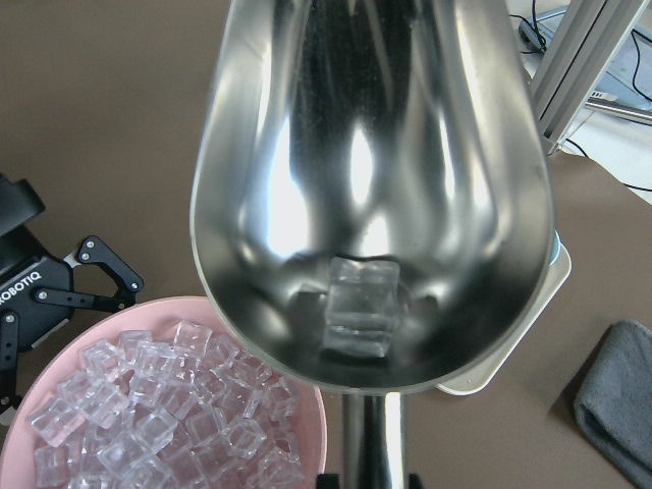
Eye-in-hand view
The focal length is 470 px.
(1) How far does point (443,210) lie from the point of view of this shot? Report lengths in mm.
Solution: 148
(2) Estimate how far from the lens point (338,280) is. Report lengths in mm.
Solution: 141
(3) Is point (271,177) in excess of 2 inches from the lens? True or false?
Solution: true
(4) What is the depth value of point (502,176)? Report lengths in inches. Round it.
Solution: 6
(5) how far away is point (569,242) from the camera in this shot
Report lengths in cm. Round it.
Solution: 51
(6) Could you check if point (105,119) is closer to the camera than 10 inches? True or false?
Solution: false
